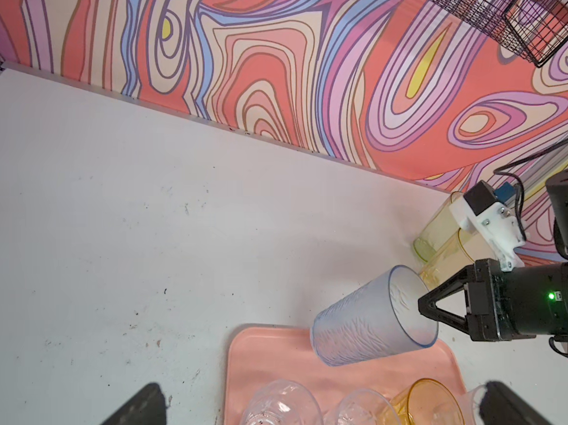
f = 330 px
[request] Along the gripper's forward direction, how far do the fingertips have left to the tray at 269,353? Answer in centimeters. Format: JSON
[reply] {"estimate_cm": 25.3}
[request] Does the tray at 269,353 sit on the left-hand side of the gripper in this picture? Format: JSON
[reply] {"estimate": true}
